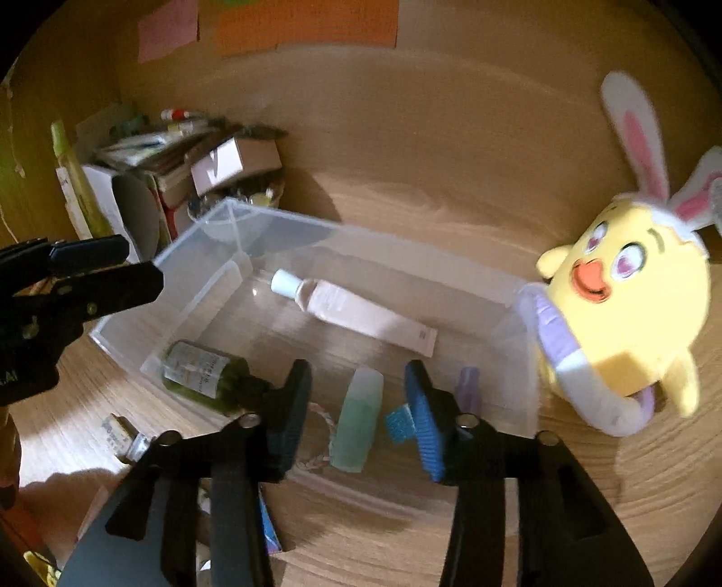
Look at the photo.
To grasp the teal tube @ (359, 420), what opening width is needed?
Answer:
Just about 26 mm.
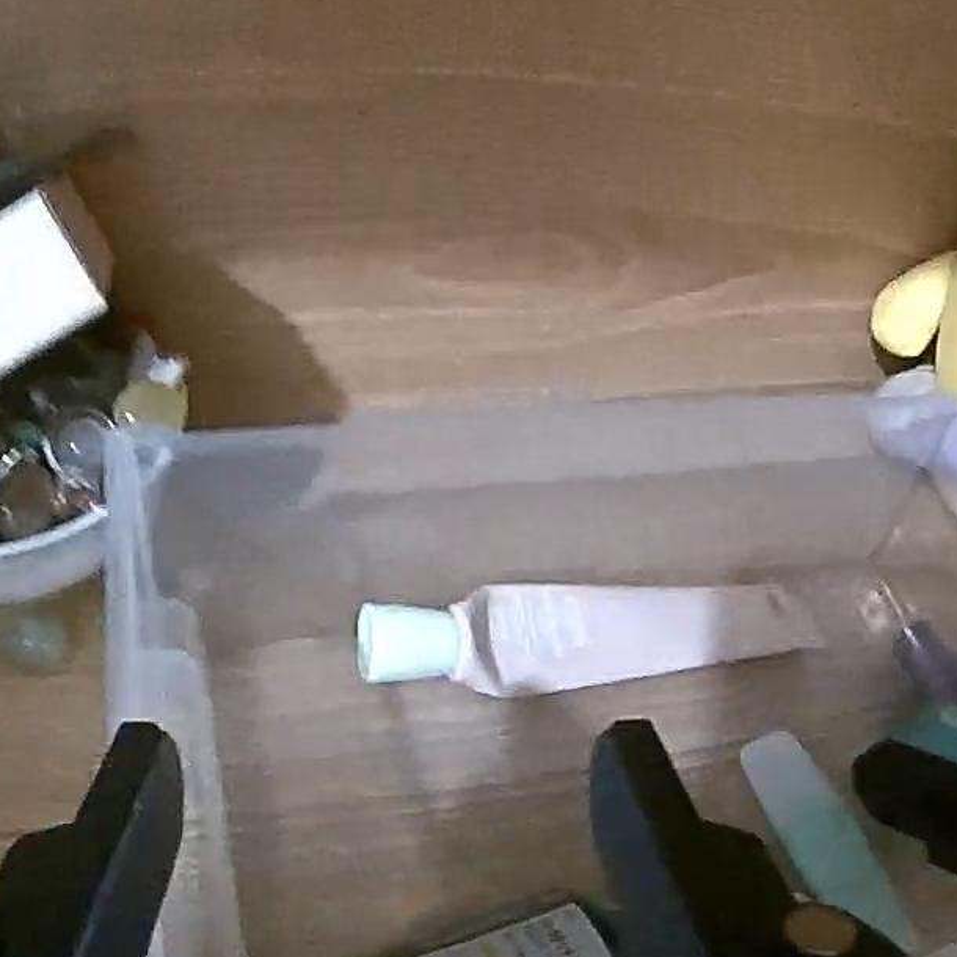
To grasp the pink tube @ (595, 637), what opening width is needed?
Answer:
Just about 29 mm.
